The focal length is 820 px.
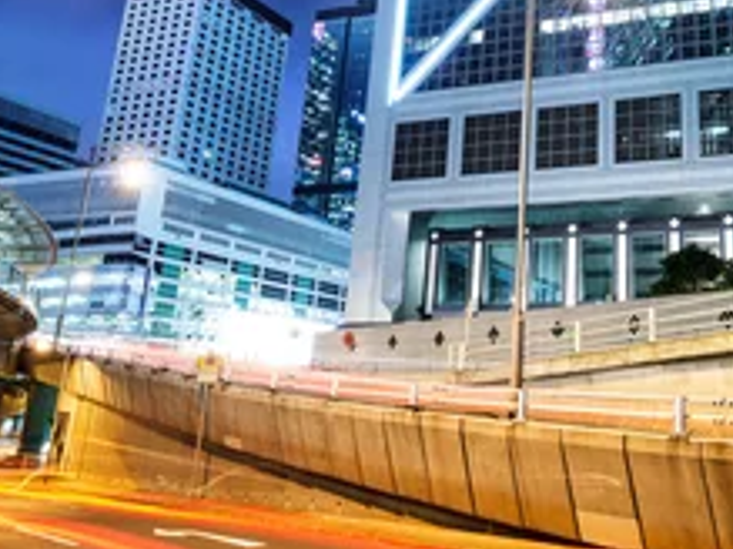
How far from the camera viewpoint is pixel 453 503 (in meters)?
16.1

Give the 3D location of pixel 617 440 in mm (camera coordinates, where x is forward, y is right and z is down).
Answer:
(12159, 3829, 2462)

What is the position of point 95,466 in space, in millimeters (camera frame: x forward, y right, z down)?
(38146, -10158, 7390)

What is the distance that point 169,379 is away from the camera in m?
30.4

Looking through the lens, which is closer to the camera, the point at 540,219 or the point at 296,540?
the point at 296,540

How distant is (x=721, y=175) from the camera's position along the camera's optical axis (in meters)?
52.4

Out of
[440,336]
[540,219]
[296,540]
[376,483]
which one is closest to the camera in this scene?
[296,540]

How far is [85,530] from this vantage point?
18099 millimetres

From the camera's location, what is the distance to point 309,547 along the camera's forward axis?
14.4 meters

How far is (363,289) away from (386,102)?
15781mm

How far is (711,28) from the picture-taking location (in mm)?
55073

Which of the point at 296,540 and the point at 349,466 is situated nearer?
the point at 296,540

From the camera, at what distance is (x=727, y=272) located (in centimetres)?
4171

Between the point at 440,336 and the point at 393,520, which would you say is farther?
the point at 440,336

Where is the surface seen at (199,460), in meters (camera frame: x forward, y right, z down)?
(27.60, -4.53, 5.35)

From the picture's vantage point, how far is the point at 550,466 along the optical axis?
1344 cm

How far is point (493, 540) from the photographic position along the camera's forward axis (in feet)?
44.4

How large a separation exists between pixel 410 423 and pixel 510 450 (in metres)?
3.31

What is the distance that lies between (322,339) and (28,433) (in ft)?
69.0

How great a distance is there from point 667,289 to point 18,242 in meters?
34.1

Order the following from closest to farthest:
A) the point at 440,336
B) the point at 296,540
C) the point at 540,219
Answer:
the point at 296,540, the point at 440,336, the point at 540,219

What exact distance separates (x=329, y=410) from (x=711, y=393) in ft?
30.5

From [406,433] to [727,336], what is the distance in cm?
867
